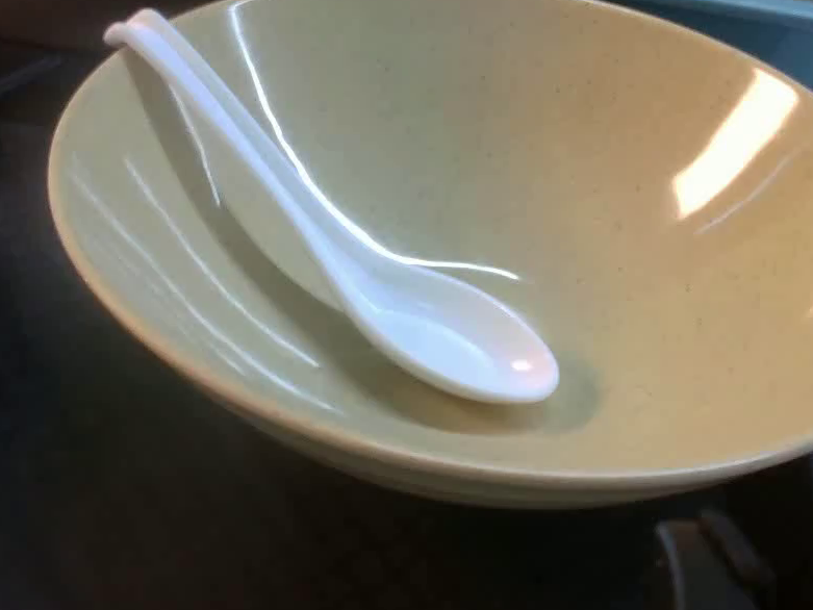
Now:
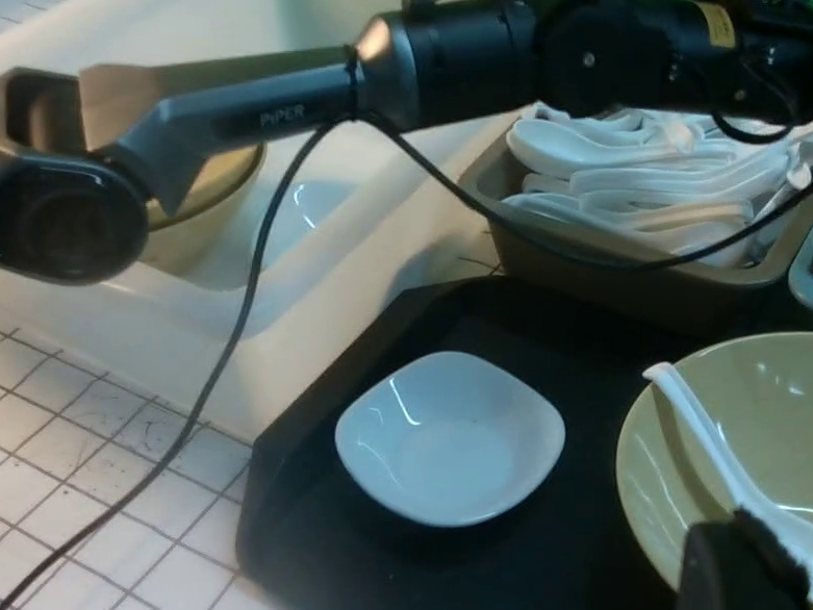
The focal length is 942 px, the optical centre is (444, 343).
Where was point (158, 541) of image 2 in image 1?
out of view
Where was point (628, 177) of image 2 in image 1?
out of view
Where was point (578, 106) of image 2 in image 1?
moved
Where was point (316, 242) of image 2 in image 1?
out of view
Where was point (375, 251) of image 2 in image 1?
out of view
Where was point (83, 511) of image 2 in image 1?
out of view
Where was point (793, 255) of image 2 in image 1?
out of view
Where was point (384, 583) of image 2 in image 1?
out of view
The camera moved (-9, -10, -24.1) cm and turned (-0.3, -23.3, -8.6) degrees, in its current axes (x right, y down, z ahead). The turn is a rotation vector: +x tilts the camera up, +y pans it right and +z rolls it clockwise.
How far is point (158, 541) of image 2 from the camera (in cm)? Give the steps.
Match in image 1: out of view, so can't triangulate
Estimated depth ≈ 53.7 cm
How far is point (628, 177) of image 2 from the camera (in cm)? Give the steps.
Match in image 1: out of view, so can't triangulate
Estimated depth ≈ 64.9 cm
